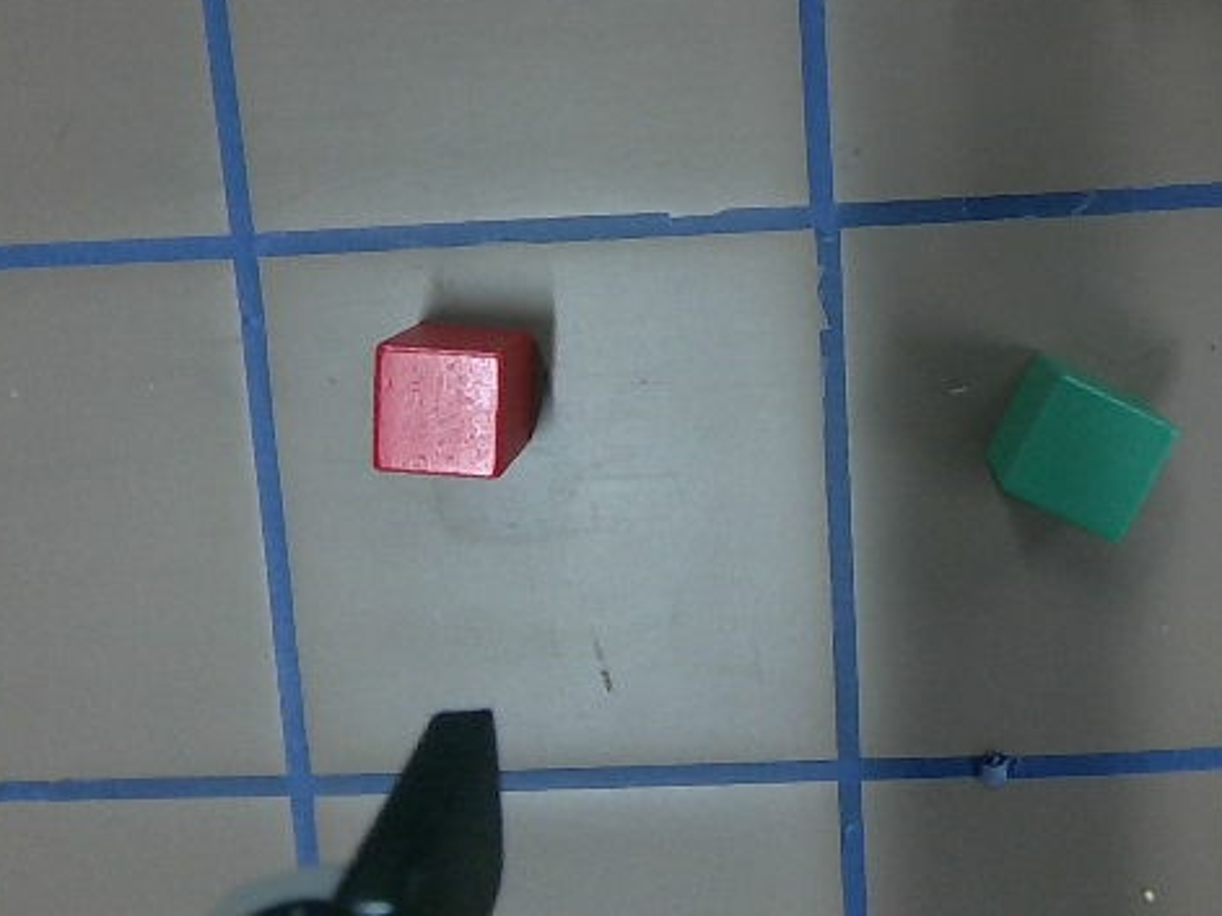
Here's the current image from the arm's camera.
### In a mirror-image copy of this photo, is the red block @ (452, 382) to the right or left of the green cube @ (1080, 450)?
Right

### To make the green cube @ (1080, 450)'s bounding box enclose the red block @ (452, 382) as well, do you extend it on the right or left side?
Left

